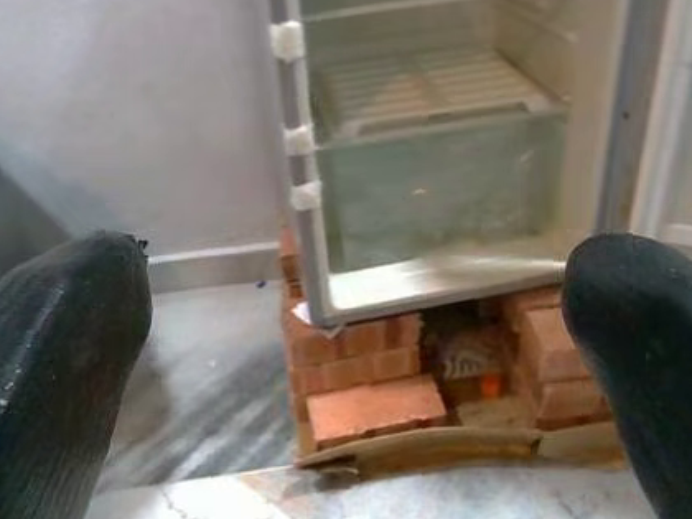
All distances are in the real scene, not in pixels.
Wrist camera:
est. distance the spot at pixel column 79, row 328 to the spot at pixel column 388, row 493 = 951 millimetres.
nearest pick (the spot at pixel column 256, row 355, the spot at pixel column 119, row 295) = The spot at pixel column 119, row 295.
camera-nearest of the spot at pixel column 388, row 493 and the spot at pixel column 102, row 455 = The spot at pixel column 102, row 455.
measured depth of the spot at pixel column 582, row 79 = 878 millimetres.
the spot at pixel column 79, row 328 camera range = 74 millimetres.
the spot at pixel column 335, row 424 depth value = 987 millimetres.
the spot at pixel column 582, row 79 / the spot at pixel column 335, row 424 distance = 585 millimetres.
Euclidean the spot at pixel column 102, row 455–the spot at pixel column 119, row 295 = 22 millimetres.
